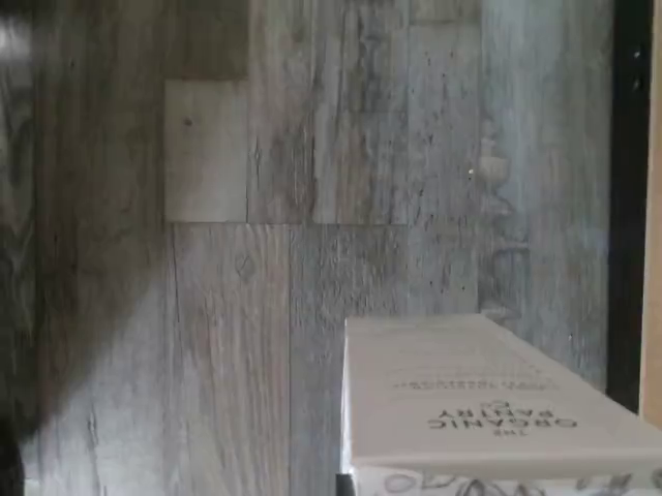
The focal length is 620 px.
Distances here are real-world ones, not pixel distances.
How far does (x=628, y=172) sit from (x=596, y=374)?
0.151 meters

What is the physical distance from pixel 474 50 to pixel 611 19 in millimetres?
101

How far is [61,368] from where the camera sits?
48.6 centimetres

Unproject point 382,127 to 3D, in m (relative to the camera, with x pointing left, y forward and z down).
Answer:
(-0.032, 0.469, -0.099)

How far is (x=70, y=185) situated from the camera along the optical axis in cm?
48.2

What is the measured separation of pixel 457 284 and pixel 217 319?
0.185 m

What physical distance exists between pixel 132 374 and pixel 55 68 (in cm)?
24.2

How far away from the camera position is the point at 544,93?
464 mm

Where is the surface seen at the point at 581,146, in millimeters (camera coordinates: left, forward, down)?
(-179, 464, -84)

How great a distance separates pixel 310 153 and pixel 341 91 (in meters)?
0.052

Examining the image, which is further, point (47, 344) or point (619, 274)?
point (47, 344)

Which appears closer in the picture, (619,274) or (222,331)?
(619,274)

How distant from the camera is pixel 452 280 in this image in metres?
0.471

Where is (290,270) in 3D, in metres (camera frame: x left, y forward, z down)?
(0.038, 0.475, 0.008)

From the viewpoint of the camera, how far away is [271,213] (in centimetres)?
47.4

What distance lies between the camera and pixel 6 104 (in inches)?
19.06

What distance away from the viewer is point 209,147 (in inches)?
18.71

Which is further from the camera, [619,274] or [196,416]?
[196,416]

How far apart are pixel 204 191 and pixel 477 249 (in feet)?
0.695

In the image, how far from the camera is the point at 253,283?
0.476 meters

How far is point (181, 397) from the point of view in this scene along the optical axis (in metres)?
0.481
